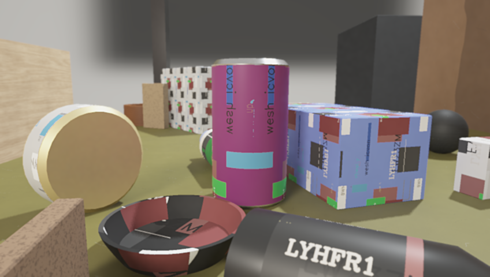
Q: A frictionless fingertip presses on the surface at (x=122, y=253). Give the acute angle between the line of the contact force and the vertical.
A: approx. 67°
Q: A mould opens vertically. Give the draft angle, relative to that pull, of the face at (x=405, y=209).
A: approx. 90°
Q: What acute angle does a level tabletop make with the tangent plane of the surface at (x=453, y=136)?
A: approx. 87°
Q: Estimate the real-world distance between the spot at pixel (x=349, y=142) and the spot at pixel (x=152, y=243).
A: approx. 16.6 centimeters
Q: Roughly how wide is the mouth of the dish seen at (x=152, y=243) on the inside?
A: approx. 8.4 centimeters
